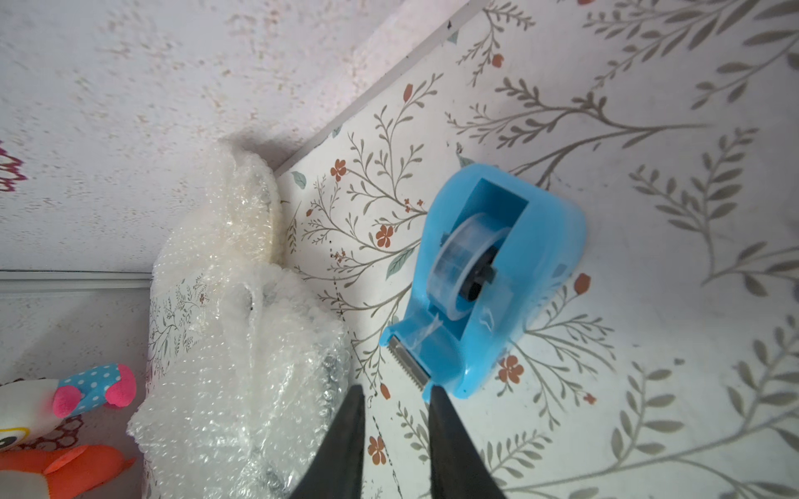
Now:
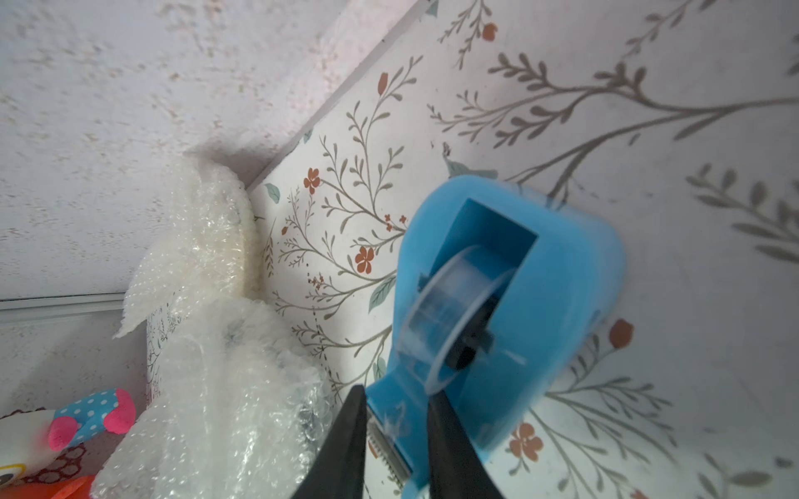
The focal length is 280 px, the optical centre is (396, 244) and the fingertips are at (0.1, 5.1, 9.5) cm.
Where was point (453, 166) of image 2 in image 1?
[464, 161]
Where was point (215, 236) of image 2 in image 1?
[249, 213]
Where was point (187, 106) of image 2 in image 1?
[231, 98]
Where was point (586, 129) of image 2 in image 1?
[564, 138]
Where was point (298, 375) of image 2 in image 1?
[326, 326]
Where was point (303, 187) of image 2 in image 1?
[330, 175]
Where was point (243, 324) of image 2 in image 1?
[275, 286]
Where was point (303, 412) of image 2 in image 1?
[328, 357]
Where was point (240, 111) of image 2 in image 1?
[275, 106]
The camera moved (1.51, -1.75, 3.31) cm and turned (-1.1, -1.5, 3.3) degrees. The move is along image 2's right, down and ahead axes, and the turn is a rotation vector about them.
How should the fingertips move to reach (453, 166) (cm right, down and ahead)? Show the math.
In image 1: (464, 161)
Lens distortion: small
Corrected for the turn = (464, 161) rotated by (1.1, 1.5, -3.3) degrees = (467, 151)
Parallax in y = 151 - 166 = -15 px
Pixels from centre = 151 - 244 = -93 px
Depth = (focal length * move down - pixels from centre * move ahead) / parallax = (280 * (-1.75) - (-93) * 3.31) / (-15) = (-490 - (-307.83)) / (-15) = -182.17 / (-15) = 12.1 cm
Right of the camera ~ 2.5 cm
Down from the camera ~ -3.2 cm
From the fingertips = (right, down, depth) - fingertips = (2.5, -3.2, 12.1) - (0.1, 5.1, 9.5) = (2.4, -8.3, 2.6) cm
Between the fingers? no
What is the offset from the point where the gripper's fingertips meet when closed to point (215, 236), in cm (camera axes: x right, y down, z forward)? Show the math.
In image 1: (249, 213)
Lens distortion: small
Corrected for the turn = (249, 213) rotated by (1.1, 1.5, -3.3) degrees = (256, 216)
Parallax in x = 256 - 215 = 41 px
Pixels from centre = 256 - 396 = -140 px
Depth = (focal length * move right - pixels from centre * move ahead) / parallax = (280 * 1.51 - (-140) * 3.31) / 41 = (422.8 - (-463.4)) / 41 = 886.2 / 41 = 21.6 cm
Right of the camera = (x - centre x) * depth / focal length = (215 - 396) * 21.6 / 280 = -14.0 cm
Down from the camera = (y - centre y) * depth / focal length = (236 - 244) * 21.6 / 280 = -0.6 cm
From the fingertips = (right, down, depth) - fingertips = (-14.0, -0.6, 21.6) - (0.1, 5.1, 9.5) = (-14.1, -5.7, 12.1) cm
Between the fingers? no
